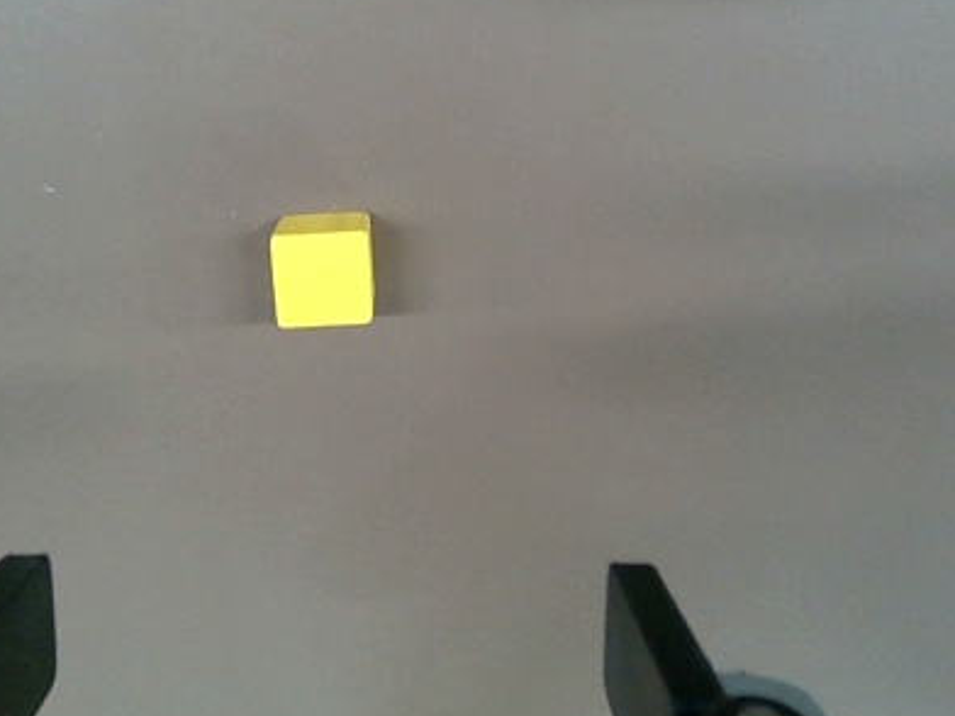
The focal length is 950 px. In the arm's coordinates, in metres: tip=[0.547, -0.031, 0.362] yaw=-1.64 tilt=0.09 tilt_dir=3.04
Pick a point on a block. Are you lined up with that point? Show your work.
Block: pixel (320, 266)
Where the gripper would land: (375, 218)
Error right in the image ≈ -0.028 m
Error up in the image ≈ -0.019 m
Image right, in the arm's axes = (cos(yaw), sin(yaw)) = (cos(-1.64), sin(-1.64)) = (-0.069, -0.998)
Image up, in the arm's axes = (-sin(yaw), cos(yaw)) = (0.998, -0.069)
Move = error right · image right + error up · image up = -0.028 · (-0.069, -0.998) + (-0.019) · (0.998, -0.069) = (-0.017, 0.029) m
Target = tip + move = (0.547, -0.031) + (-0.017, 0.029) = (0.530, -0.002) m
Length of the move = √((-0.017)² + 0.029²) = 0.034 m
Lined up (within 0.02 m)? 0.034 ≥ 0.02, so no
